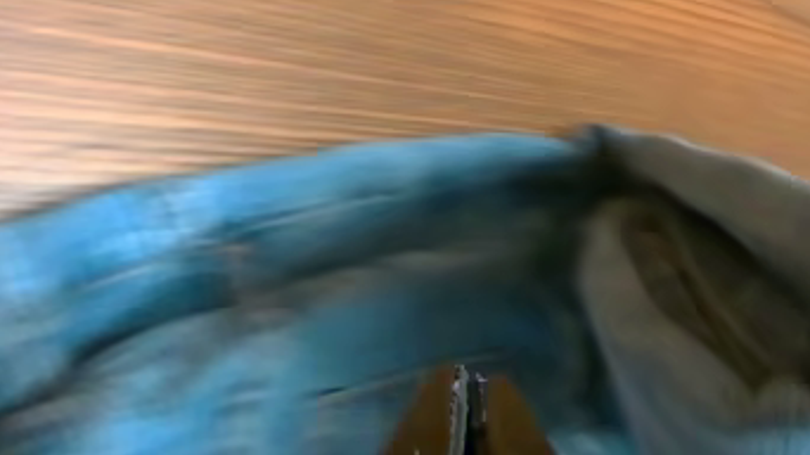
Are my finger tips less than 4 inches off from the denim at (103, 375)? Return a boolean. false
